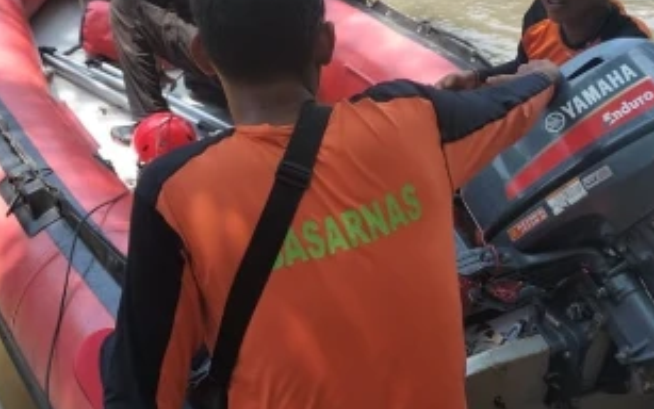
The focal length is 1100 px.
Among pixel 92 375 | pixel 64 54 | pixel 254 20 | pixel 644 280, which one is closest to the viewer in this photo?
pixel 254 20

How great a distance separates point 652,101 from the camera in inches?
72.9

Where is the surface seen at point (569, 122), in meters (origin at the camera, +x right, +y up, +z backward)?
(0.41, 0.14, -1.88)

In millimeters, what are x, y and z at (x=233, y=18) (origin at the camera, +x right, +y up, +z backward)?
(-112, 223, -1319)

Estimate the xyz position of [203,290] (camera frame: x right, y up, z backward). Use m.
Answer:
(-0.15, -0.11, -1.36)

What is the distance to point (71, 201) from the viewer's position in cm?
278

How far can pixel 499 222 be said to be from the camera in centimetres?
200

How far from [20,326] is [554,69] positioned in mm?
1454

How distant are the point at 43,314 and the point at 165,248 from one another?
4.32 feet

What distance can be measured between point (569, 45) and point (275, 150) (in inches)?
49.6

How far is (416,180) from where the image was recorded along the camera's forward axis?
1389mm

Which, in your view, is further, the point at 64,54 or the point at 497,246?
the point at 64,54

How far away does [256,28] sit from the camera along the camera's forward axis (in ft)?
4.33

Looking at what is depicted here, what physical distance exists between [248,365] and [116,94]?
290 cm

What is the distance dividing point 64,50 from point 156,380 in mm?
3441

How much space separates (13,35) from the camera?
3929 millimetres

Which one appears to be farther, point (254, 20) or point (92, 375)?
point (92, 375)

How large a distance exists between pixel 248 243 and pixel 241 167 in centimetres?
9

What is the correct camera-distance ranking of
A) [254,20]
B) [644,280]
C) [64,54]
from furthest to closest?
[64,54] > [644,280] > [254,20]

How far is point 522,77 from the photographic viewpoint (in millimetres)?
1810

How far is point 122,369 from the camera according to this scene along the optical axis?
1.40m

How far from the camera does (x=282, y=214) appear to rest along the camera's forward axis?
129 centimetres

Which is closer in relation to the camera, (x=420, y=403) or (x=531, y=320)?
(x=420, y=403)
